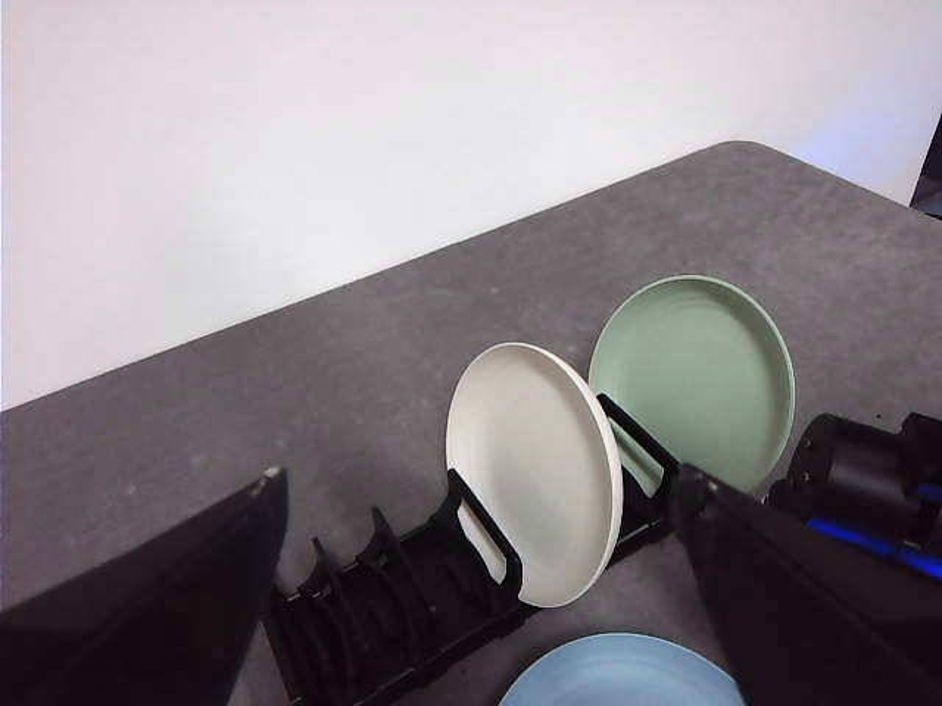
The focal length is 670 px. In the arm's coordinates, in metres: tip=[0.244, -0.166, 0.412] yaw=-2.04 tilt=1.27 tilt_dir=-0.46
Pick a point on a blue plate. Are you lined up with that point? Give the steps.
Blue plate: pixel (615, 668)
Where the gripper would land if it went straight down: below the picture
Error right in the picture: about 0.074 m
Error up in the picture: about 0.156 m
Picture right, in the arm's axes = (cos(yaw), sin(yaw)) = (cos(-2.04), sin(-2.04)) = (-0.452, -0.892)
Picture up, in the arm's axes = (-sin(yaw), cos(yaw)) = (0.892, -0.452)
Move = error right * picture right + error up * picture up = 0.074 * (-0.452, -0.892) + 0.156 * (0.892, -0.452) = (0.106, -0.137) m
Target = tip + move = (0.244, -0.166) + (0.106, -0.137) = (0.350, -0.303) m
Distance to move = sqrt(0.106^2 + (-0.137)^2) = 0.173 m
Lined up (within 0.02 m)? 0.173 >= 0.02, so no
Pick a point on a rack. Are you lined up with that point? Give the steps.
Rack: pixel (377, 625)
Where the gripper would land if it went straight down: below the picture
Error right in the picture: about -0.106 m
Error up in the picture: about 0.198 m
Picture right, in the arm's axes = (cos(yaw), sin(yaw)) = (cos(-2.04), sin(-2.04)) = (-0.452, -0.892)
Picture up, in the arm's axes = (-sin(yaw), cos(yaw)) = (0.892, -0.452)
Move = error right * picture right + error up * picture up = -0.106 * (-0.452, -0.892) + 0.198 * (0.892, -0.452) = (0.225, 0.005) m
Target = tip + move = (0.244, -0.166) + (0.225, 0.005) = (0.469, -0.161) m
Distance to move = sqrt(0.225^2 + 0.005^2) = 0.225 m
Lined up (within 0.02 m)? 0.225 >= 0.02, so no
